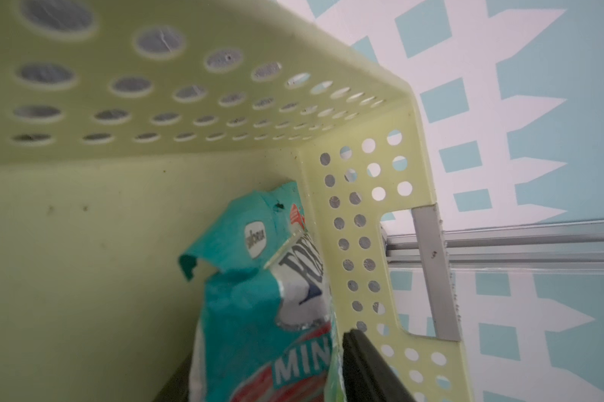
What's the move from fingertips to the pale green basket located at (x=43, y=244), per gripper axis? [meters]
left 0.072, up 0.046, back 0.000
